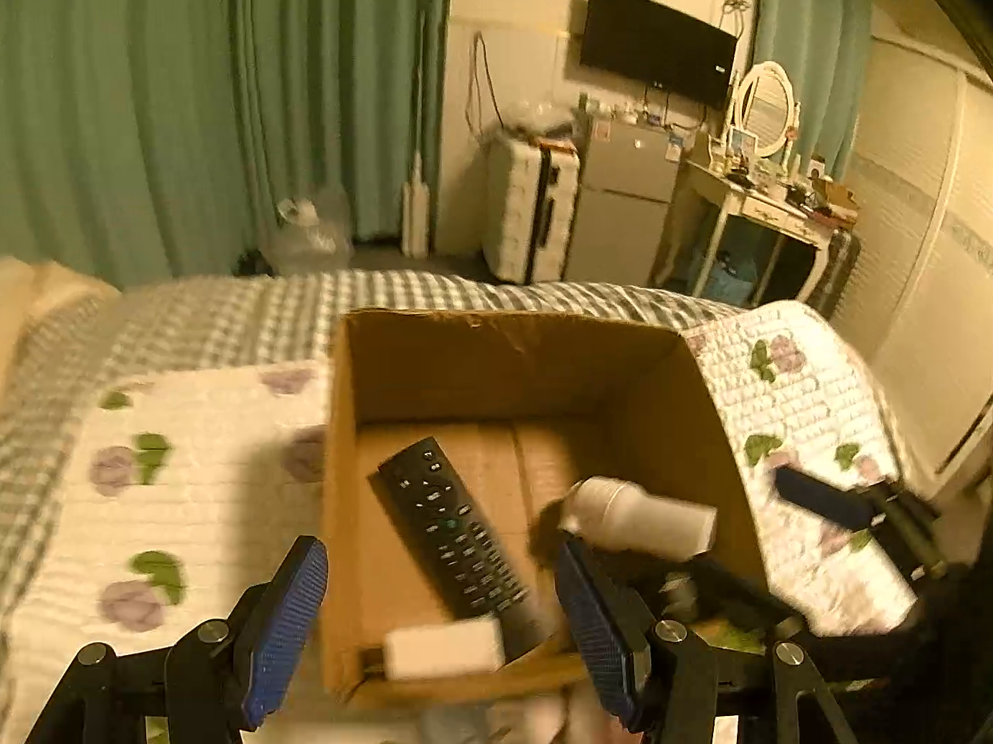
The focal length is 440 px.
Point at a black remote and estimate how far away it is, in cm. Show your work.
Pixel: (455, 536)
Edges: (425, 575), (493, 533)
Apparent span = sqrt((493 - 425)^2 + (575 - 533)^2) = 80 px
True span: about 5.0 cm
Depth = focal length * true span / apparent span = 440 * 5.0 / 80 = 27.5 cm
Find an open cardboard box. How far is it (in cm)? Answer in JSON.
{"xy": [513, 365], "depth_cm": 27.6}
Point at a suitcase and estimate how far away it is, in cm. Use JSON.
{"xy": [530, 213], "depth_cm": 149.3}
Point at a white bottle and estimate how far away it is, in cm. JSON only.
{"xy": [641, 518], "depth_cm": 23.6}
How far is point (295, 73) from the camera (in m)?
1.388
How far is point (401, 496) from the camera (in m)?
0.279
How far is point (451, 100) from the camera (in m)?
1.507
